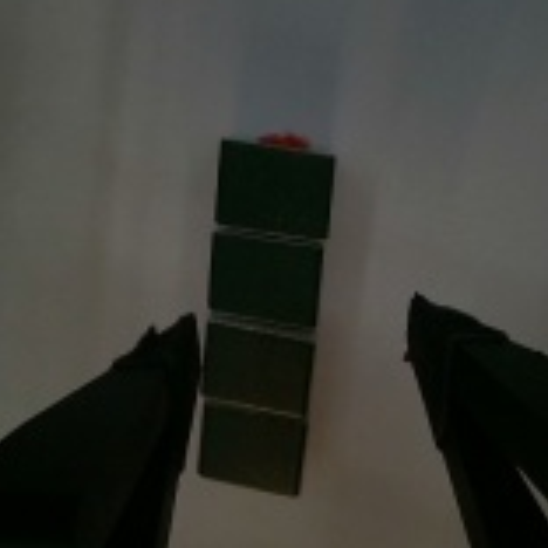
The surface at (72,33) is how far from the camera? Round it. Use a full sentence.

From the viewpoint of this photo, the surface at (72,33) is 21 cm away.

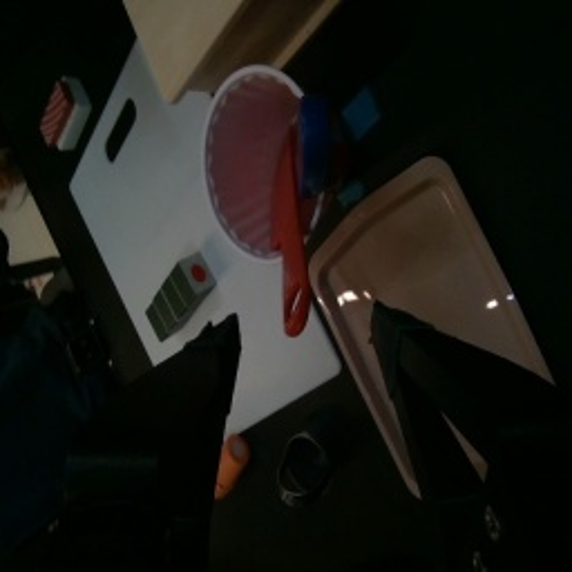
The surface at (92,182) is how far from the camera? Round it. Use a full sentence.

From the viewpoint of this photo, the surface at (92,182) is 50 cm away.

